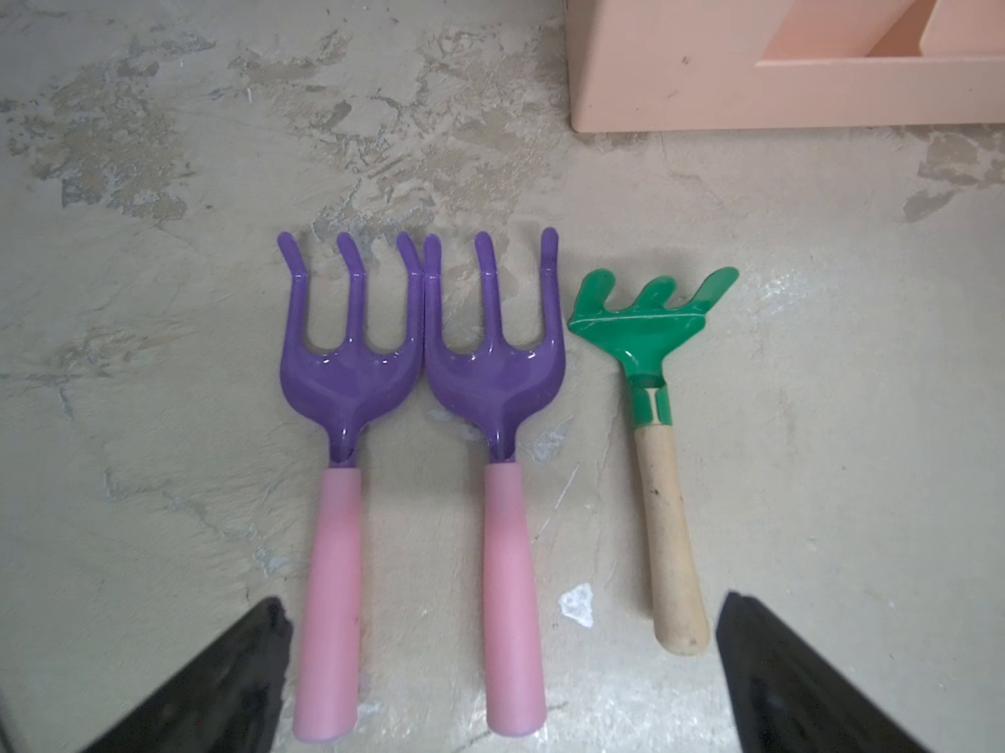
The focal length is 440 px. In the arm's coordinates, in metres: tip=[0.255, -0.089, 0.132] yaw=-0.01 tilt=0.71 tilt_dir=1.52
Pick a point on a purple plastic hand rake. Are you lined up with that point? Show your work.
Purple plastic hand rake: at (344, 387)
Spot straight below the gripper: (506, 554)
Gap right in the image ≈ -0.080 m
Gap up in the image ≈ 0.073 m
Image right, in the arm's axes = (cos(yaw), sin(yaw)) = (cos(-0.01), sin(-0.01)) = (1.000, -0.010)
Image up, in the arm's axes = (-sin(yaw), cos(yaw)) = (0.010, 1.000)
Move = gap right * image right + gap up * image up = -0.080 * (1.000, -0.010) + 0.073 * (0.010, 1.000) = (-0.079, 0.074) m
Target = tip + move = (0.255, -0.089) + (-0.079, 0.074) = (0.176, -0.015) m
Distance to move = sqrt((-0.079)^2 + 0.074^2) = 0.108 m
Lined up (within 0.02 m)? 0.108 >= 0.02, so no
